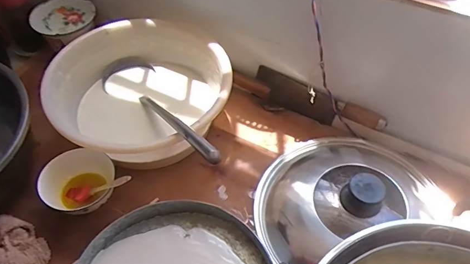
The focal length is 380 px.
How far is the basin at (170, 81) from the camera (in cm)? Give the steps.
Opposite edges: (40, 91), (231, 91)
True span ≈ 39.2 cm
Span in the image = 231 - 40 = 191 px
Depth = focal length * true span / span in the image = 380 * 39.2 / 191 = 78.0 cm
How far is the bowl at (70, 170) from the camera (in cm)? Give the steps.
Opposite edges: (37, 177), (115, 177)
True span ≈ 14.3 cm
Span in the image = 115 - 37 = 78 px
Depth = focal length * true span / span in the image = 380 * 14.3 / 78 = 69.7 cm
